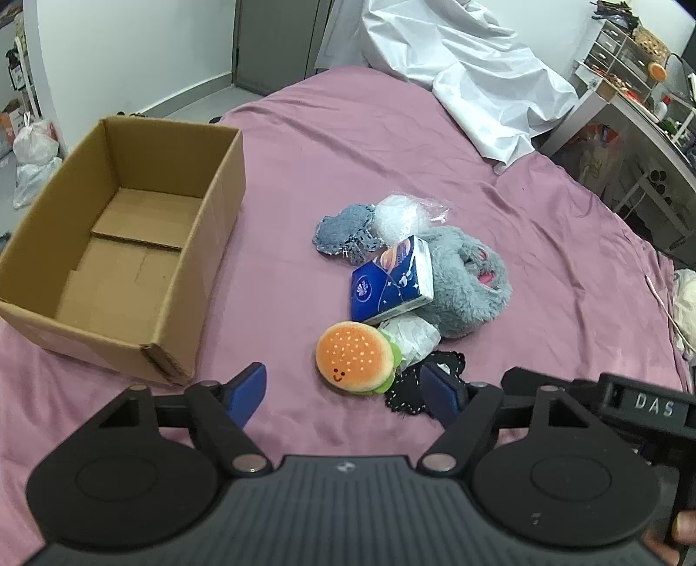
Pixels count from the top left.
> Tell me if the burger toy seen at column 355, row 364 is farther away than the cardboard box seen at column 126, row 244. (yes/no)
no
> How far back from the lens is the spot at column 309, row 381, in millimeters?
I'd say 239 millimeters.
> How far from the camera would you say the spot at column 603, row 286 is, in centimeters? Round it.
Depth: 35 centimeters.
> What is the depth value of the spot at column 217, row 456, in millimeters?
It's roughly 62 millimeters from the lens.
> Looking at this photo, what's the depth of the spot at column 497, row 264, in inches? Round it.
Looks like 10 inches.
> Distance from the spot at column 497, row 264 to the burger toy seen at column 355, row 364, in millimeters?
Estimated: 145 millimeters.
